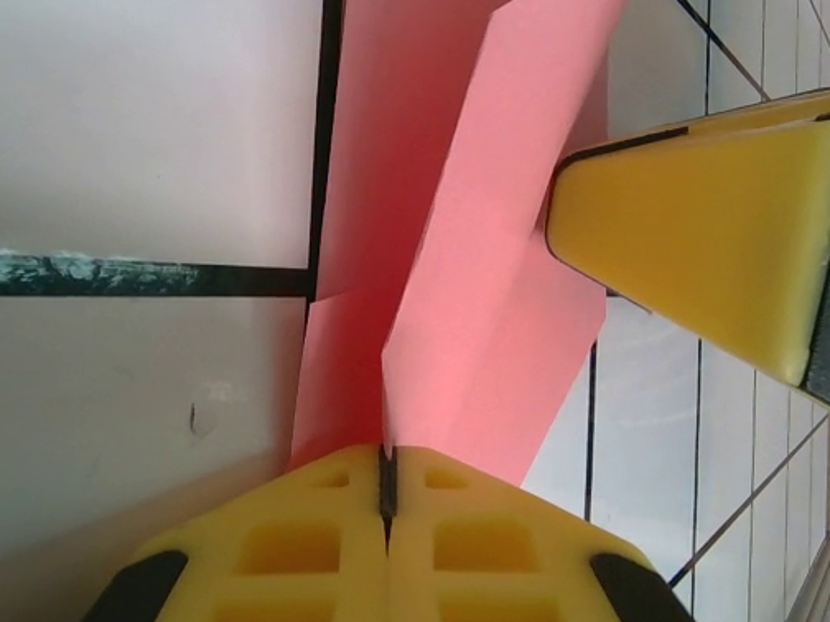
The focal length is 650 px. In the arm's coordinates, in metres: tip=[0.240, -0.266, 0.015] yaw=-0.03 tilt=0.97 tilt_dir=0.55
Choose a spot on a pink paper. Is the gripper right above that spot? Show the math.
Pink paper: pixel (466, 255)
Going straight down, the gripper lands at: (347, 467)
Gap right in the picture ≈ 0.009 m
Gap up in the picture ≈ 0.032 m
Picture right, in the arm's axes = (cos(yaw), sin(yaw)) = (cos(-0.03), sin(-0.03)) = (1.000, -0.030)
Picture up, in the arm's axes = (-sin(yaw), cos(yaw)) = (0.030, 1.000)
Move = gap right × picture right + gap up × picture up = 0.009 × (1.000, -0.030) + 0.032 × (0.030, 1.000) = (0.010, 0.032) m
New position = tip + move = (0.240, -0.266) + (0.010, 0.032) = (0.250, -0.234) m
Length of the move = √(0.010² + 0.032²) = 0.034 m
Lined up (within 0.02 m)? 0.034 ≥ 0.02, so no
